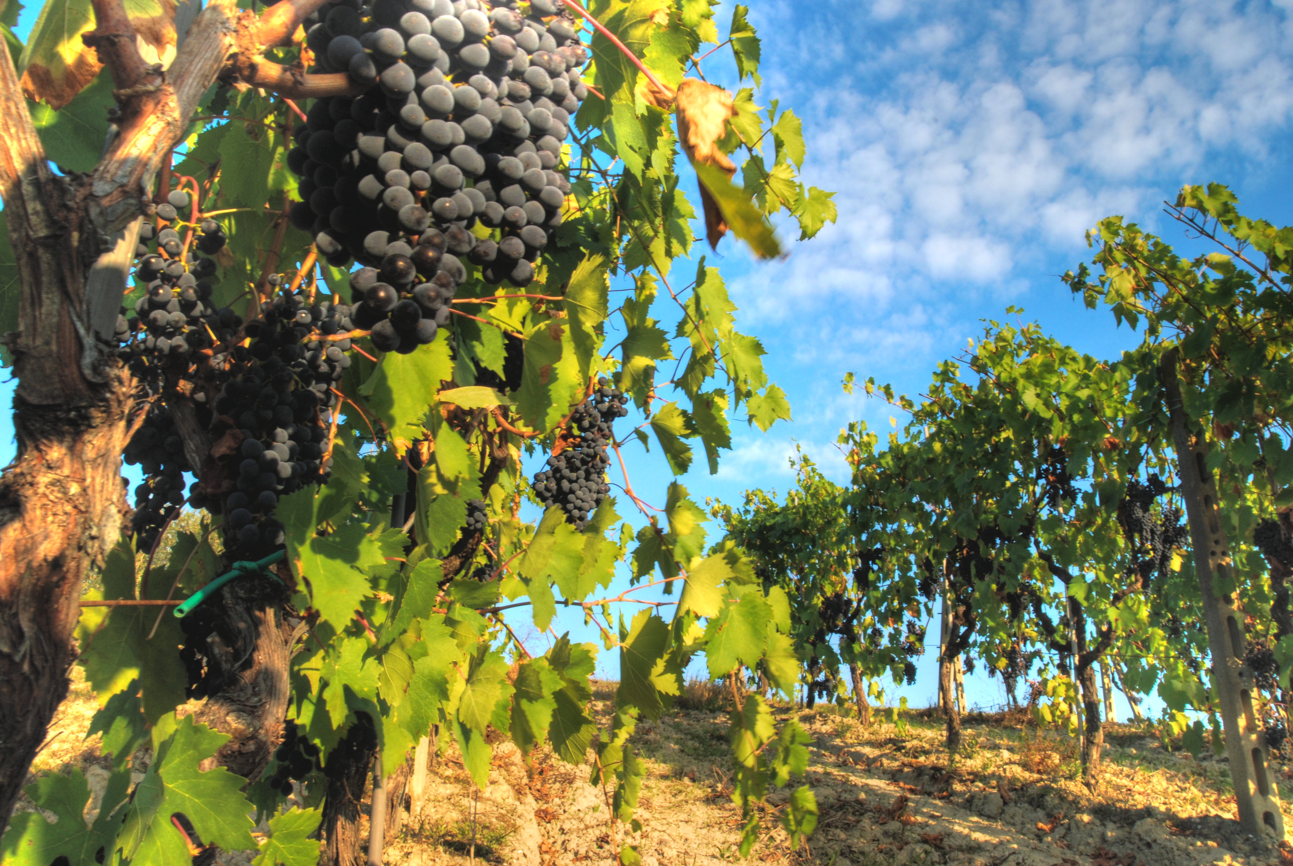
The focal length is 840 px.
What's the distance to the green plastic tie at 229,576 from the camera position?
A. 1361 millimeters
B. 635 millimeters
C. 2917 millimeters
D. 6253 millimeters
B
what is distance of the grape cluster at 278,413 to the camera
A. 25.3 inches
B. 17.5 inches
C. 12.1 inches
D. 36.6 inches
A
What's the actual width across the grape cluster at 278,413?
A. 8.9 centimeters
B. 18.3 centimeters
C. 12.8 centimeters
A
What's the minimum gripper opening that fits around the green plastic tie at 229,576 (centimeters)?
0.5 centimeters.
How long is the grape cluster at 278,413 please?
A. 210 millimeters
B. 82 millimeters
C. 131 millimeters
A
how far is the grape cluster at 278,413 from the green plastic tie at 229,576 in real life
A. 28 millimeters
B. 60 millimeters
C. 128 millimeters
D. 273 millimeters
C
